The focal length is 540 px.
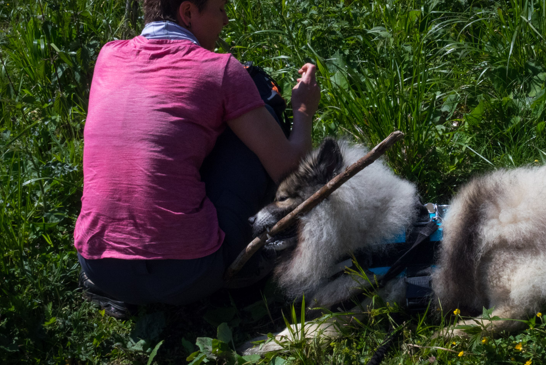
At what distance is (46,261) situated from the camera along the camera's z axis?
2.97 metres

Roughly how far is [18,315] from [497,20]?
3.30m

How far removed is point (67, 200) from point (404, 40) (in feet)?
7.78

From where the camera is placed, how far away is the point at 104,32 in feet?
14.0

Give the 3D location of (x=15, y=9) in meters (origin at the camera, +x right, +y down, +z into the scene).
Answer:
(-2.29, -1.54, 4.94)

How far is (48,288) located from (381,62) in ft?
7.79

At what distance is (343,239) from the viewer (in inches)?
88.6

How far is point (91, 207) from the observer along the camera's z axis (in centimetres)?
239

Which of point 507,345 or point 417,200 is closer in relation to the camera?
point 507,345

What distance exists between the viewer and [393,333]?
7.26 feet

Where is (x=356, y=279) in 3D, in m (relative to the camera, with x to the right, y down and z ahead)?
(0.37, 0.42, 2.34)

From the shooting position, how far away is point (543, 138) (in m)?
2.95

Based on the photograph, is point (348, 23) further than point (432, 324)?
Yes

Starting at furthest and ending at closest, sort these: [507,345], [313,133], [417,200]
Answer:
[313,133] → [417,200] → [507,345]

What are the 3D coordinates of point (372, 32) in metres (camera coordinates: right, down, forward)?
(0.68, -1.03, 3.65)

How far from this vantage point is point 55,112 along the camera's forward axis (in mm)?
3834

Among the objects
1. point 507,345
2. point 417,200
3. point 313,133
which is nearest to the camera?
point 507,345

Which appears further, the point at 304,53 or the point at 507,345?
the point at 304,53

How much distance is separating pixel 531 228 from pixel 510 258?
0.15 meters

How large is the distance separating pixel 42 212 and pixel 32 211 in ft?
0.21

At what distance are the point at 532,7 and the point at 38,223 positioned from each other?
3173 millimetres

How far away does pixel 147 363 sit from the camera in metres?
2.44

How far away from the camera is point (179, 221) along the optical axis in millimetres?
2307
